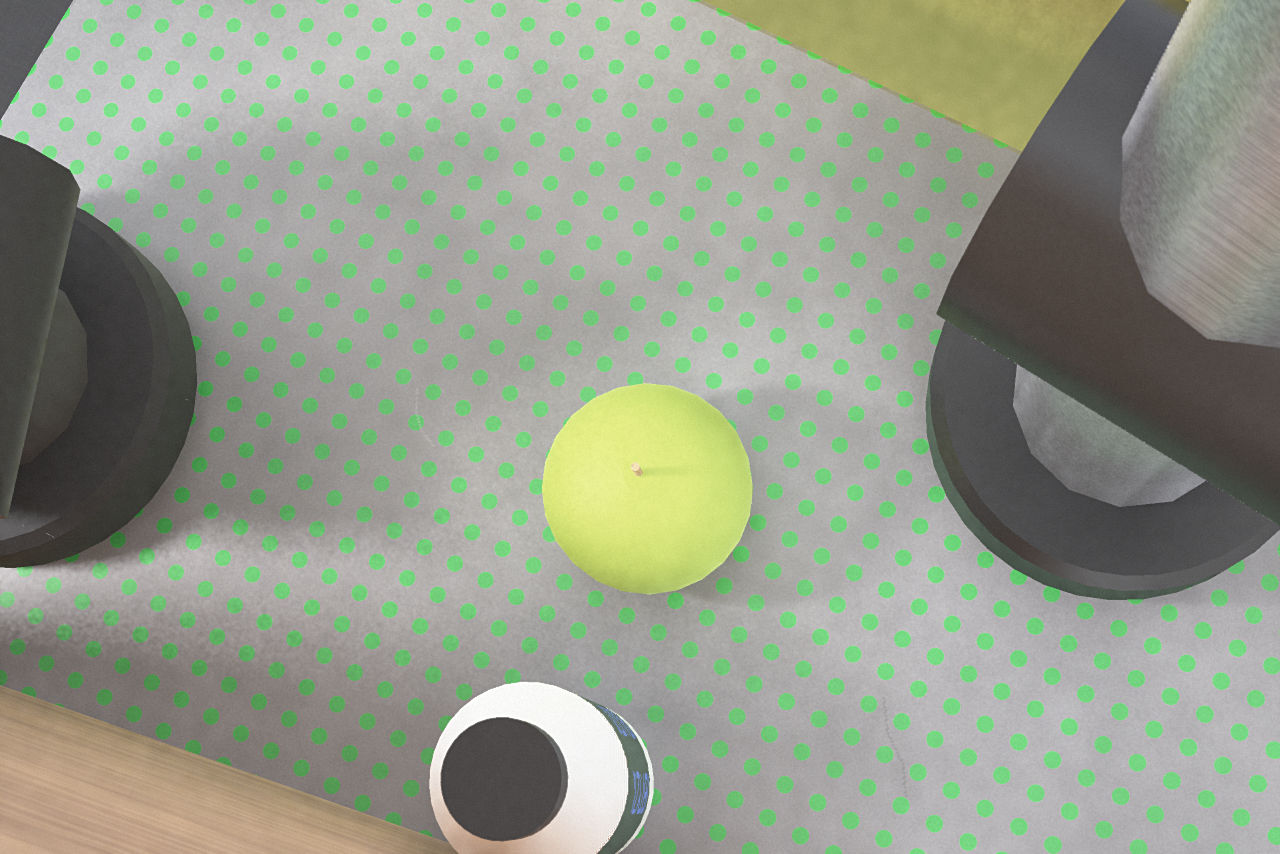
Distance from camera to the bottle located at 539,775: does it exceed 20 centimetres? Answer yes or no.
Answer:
yes
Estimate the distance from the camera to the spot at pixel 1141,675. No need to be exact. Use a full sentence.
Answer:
The spot at pixel 1141,675 sits 60 centimetres from the camera.
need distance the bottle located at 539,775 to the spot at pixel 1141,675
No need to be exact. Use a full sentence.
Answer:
The distance separating the bottle located at 539,775 and the spot at pixel 1141,675 is roughly 22 centimetres.
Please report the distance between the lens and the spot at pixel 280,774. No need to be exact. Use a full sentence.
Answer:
Looking through the camera, the spot at pixel 280,774 is about 62 centimetres away.
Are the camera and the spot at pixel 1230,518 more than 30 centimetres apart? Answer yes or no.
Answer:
yes
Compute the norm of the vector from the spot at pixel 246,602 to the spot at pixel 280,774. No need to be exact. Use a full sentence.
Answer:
The direct distance between the spot at pixel 246,602 and the spot at pixel 280,774 works out to 6 centimetres.
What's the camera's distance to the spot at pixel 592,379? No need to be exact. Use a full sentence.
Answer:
The spot at pixel 592,379 lies at roughly 63 centimetres from the camera.
